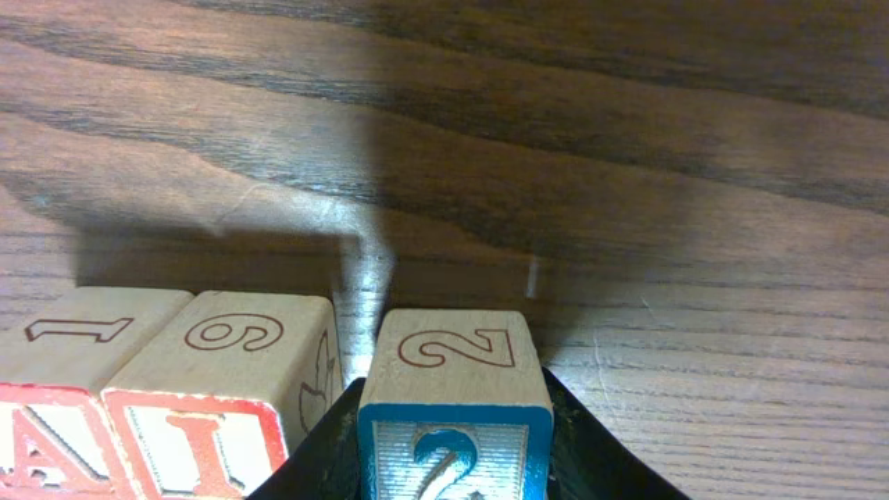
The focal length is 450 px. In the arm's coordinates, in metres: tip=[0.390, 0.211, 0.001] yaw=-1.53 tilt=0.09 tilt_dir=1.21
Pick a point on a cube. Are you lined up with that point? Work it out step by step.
Cube: at (220, 396)
Going straight down, the gripper lands at: (438, 413)
Error right in the picture ≈ -0.033 m
Error up in the picture ≈ 0.019 m
Picture right, in the arm's axes = (cos(yaw), sin(yaw)) = (cos(-1.53), sin(-1.53)) = (0.041, -0.999)
Picture up, in the arm's axes = (-sin(yaw), cos(yaw)) = (0.999, 0.041)
Move = error right × picture right + error up × picture up = -0.033 × (0.041, -0.999) + 0.019 × (0.999, 0.041) = (0.018, 0.034) m
Goal = tip + move = (0.390, 0.211) + (0.018, 0.034) = (0.408, 0.245) m
Distance to move = √(0.018² + 0.034²) = 0.038 m
Lined up (within 0.02 m)? 0.038 ≥ 0.02, so no
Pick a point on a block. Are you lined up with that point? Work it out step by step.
Block: at (454, 410)
Going straight down, the gripper lands at: (438, 413)
Error right in the picture ≈ 0.004 m
Error up in the picture ≈ 0.017 m
Picture right, in the arm's axes = (cos(yaw), sin(yaw)) = (cos(-1.53), sin(-1.53)) = (0.041, -0.999)
Picture up, in the arm's axes = (-sin(yaw), cos(yaw)) = (0.999, 0.041)
Move = error right × picture right + error up × picture up = 0.004 × (0.041, -0.999) + 0.017 × (0.999, 0.041) = (0.017, -0.003) m
Goal = tip + move = (0.390, 0.211) + (0.017, -0.003) = (0.407, 0.208) m
Distance to move = √(0.017² + (-0.003)²) = 0.017 m
Lined up (within 0.02 m)? 0.017 < 0.02, so yes
